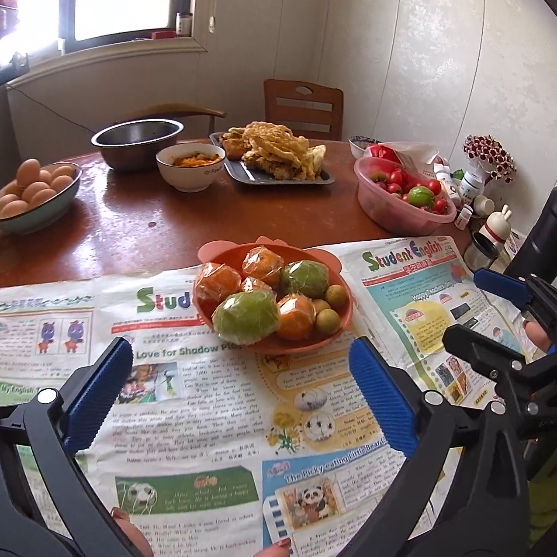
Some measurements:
I'm curious how wide the green fruit at [245, 317] is. Answer in cm. Use a full sentence. Answer: The green fruit at [245, 317] has a width of 5.0 cm.
Estimate the distance between the camera and the orange bowl at [218, 252]. Answer in cm. Use a full sentence. Answer: The image puts the orange bowl at [218, 252] at a depth of 28.9 cm.
Can you tell how far the steel bowl at [129, 145] is from the camera? Answer in cm. Use a full sentence. Answer: As far as I can tell, the steel bowl at [129, 145] is 40.2 cm from the camera.
The newspaper at [228, 449] and the white food bowl at [187, 179]: which of them is farther from the lens? Use a full sentence. Answer: Of the two, the newspaper at [228, 449] and the white food bowl at [187, 179], the farther is the white food bowl.
